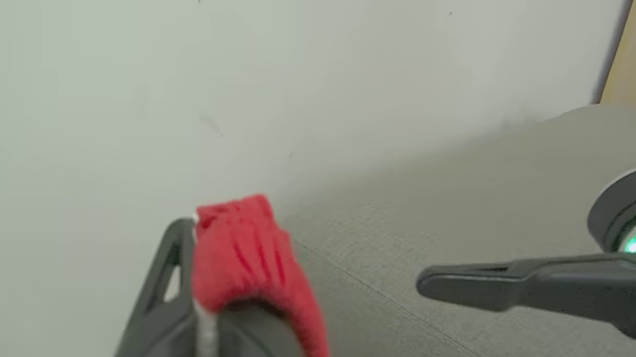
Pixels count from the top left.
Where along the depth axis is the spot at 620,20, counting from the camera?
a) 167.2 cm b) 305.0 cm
a
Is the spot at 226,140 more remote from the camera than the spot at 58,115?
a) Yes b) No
a
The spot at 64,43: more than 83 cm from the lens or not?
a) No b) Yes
a
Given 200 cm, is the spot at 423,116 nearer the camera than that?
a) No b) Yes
b
